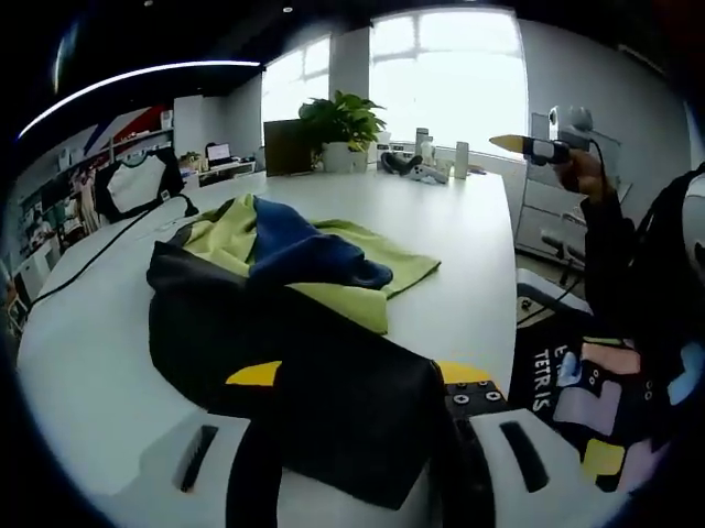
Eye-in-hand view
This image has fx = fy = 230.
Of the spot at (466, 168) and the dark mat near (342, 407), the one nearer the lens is the dark mat near (342, 407).
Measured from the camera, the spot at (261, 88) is three hundred fourteen centimetres away.
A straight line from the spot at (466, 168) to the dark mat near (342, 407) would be one hundred six centimetres long.
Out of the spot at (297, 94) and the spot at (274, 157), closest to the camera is the spot at (274, 157).
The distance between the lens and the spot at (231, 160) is two hundred seventy-nine centimetres.
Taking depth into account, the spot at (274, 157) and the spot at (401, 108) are one hundred ninety-six centimetres apart.
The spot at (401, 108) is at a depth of two hundred fifteen centimetres.
